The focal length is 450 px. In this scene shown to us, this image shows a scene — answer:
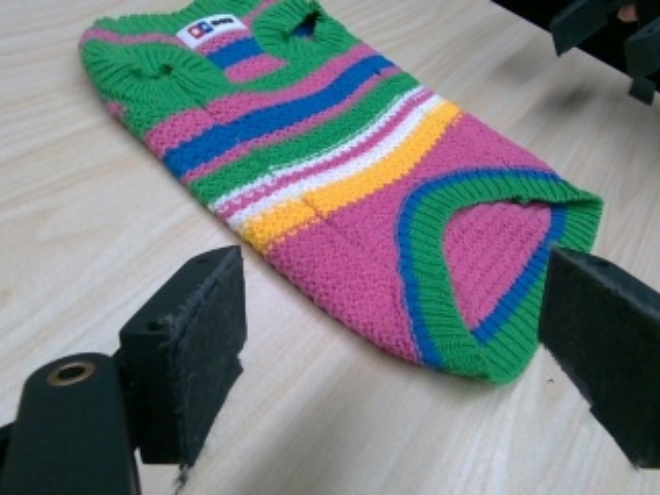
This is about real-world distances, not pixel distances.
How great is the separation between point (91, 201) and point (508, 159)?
20.5cm

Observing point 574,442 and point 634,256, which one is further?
point 634,256

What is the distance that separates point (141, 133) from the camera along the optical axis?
199 millimetres

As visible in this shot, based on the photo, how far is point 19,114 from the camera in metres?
0.199

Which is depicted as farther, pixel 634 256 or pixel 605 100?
pixel 605 100

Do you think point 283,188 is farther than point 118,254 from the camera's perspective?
Yes

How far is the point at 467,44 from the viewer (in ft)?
1.130

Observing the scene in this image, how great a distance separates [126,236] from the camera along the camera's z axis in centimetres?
17.3

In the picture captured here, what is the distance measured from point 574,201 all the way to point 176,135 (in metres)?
0.204

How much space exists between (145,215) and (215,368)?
0.116 m

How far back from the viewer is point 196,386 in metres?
0.075

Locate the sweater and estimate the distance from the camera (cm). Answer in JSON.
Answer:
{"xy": [361, 176], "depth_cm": 21.3}

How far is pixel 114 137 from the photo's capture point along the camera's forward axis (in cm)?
20.2

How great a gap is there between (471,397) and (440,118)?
0.524ft

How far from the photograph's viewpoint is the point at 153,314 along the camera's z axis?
7.3cm

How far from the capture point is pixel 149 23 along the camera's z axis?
0.249 meters

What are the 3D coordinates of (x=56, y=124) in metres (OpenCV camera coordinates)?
(-0.118, -0.053, 0.200)

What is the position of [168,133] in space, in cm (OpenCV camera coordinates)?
(-7.0, -4.9, 19.7)
